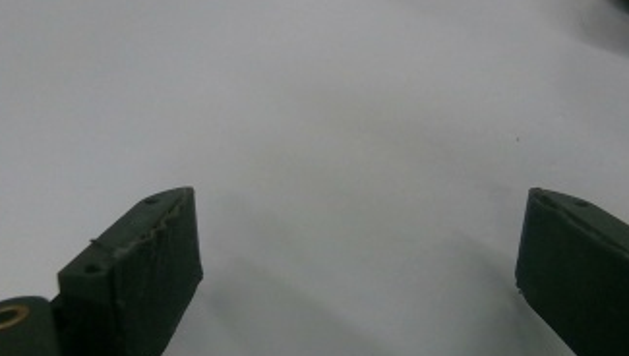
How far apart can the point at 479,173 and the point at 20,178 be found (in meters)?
0.14

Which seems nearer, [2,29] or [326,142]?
[326,142]

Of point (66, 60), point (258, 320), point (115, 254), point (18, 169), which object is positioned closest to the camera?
point (115, 254)

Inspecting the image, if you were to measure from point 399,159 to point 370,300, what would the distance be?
0.04m

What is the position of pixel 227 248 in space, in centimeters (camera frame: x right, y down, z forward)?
(-2.4, 2.0, 11.8)

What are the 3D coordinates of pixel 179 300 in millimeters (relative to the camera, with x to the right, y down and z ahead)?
(-26, 24, 82)

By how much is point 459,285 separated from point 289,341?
0.05 meters

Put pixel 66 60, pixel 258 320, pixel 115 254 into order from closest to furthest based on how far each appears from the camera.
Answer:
1. pixel 115 254
2. pixel 258 320
3. pixel 66 60

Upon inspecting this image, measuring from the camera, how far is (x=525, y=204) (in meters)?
0.12

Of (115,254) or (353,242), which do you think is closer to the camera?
(115,254)

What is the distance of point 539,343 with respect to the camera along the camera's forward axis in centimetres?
10.3

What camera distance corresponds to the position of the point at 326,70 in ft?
0.48

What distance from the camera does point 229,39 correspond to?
0.515ft

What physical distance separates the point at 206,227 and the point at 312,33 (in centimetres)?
8.2

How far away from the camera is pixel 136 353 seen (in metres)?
0.07

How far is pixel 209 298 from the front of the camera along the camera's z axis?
0.366ft

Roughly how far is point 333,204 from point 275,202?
0.056 feet

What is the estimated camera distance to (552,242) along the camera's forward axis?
0.08m

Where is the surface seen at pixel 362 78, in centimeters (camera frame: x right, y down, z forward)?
(1.7, -3.4, 14.5)

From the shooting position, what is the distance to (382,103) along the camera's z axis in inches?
5.53

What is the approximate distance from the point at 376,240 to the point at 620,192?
0.244 feet

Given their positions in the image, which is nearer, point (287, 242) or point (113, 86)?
point (287, 242)

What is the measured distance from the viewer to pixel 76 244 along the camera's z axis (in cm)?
12.0
